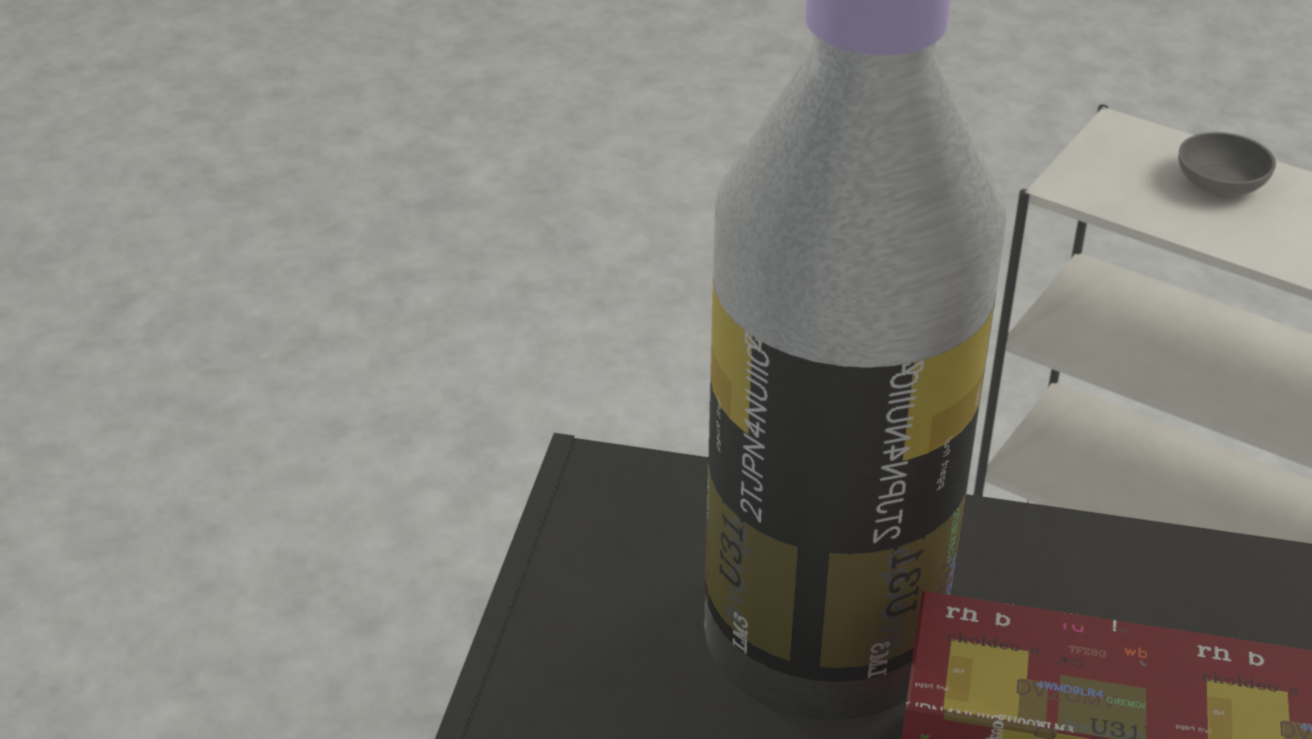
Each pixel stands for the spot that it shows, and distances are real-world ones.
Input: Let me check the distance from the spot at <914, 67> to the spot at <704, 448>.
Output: They're about 2224 mm apart.
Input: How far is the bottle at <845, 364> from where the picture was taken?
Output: The depth is 400 mm.
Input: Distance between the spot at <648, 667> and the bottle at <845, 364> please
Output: Around 129 mm.
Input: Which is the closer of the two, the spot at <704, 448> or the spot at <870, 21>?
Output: The spot at <870, 21> is in front.
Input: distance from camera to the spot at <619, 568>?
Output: About 519 mm from the camera.
